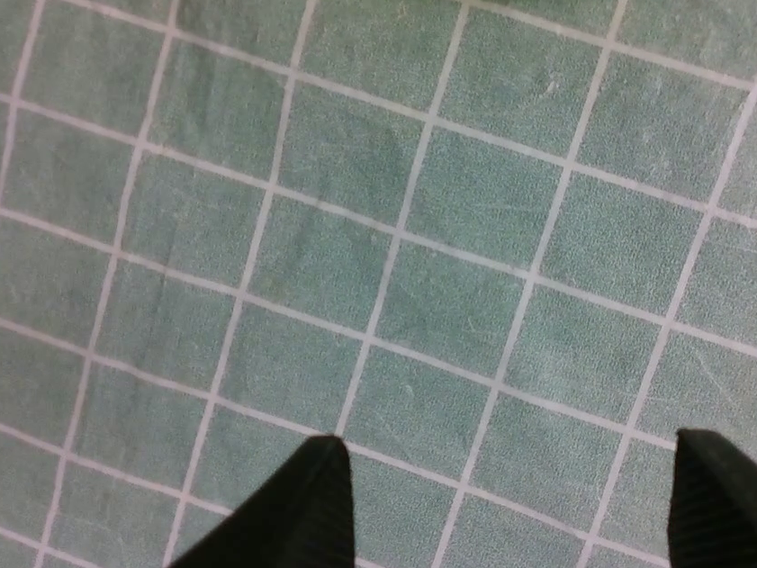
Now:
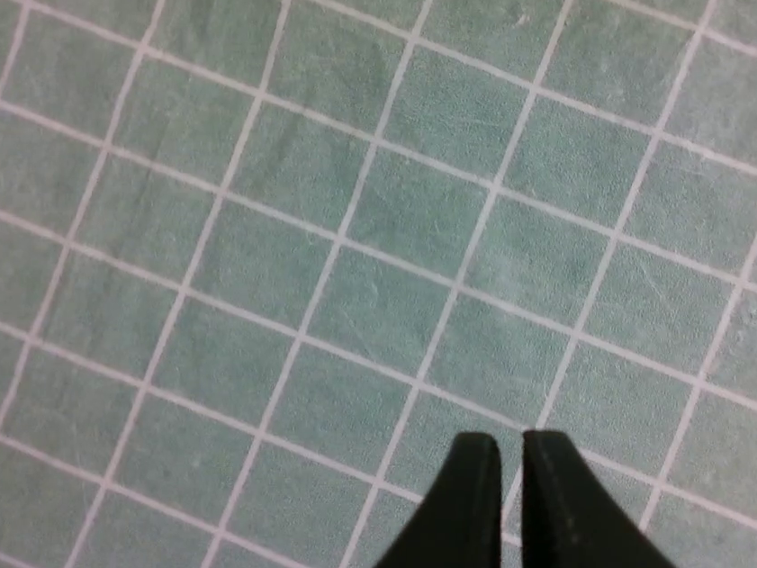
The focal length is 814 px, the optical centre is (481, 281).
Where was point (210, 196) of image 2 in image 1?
[229, 300]
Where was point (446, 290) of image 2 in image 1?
[485, 389]
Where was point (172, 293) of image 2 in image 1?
[201, 403]
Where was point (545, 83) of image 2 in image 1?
[580, 158]
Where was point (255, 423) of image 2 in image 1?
hidden
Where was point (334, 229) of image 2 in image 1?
[362, 328]
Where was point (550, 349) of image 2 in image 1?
[601, 449]
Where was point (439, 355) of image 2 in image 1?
[483, 457]
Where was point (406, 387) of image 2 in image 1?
[451, 491]
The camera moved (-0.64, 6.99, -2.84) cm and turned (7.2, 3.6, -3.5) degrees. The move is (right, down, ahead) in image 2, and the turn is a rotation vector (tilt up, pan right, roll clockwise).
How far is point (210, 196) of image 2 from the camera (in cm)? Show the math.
In image 1: (229, 300)
Lens distortion: small
Without the rotation = (229, 300) rotated by (-7.2, -3.6, 3.5) degrees = (165, 387)
Shift in y = 387 − 196 = 191 px
Pixels from centre = 387 − 281 = 106 px
Depth = (focal length × move down − pixels from centre × move ahead) / shift = (814 × 6.99 − 106 × (-2.84)) / 191 = (5689.86 − (-301.04)) / 191 = 5990.9 / 191 = 31.4 cm
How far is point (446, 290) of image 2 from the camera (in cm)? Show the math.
In image 1: (485, 389)
Lens distortion: small
Without the rotation = (485, 389) rotated by (-7.2, -3.6, 3.5) degrees = (423, 494)
Shift in y = 494 − 290 = 204 px
Pixels from centre = 494 − 281 = 213 px
Depth = (focal length × move down − pixels from centre × move ahead) / shift = (814 × 6.99 − 213 × (-2.84)) / 204 = (5689.86 − (-604.92)) / 204 = 6294.78 / 204 = 30.9 cm
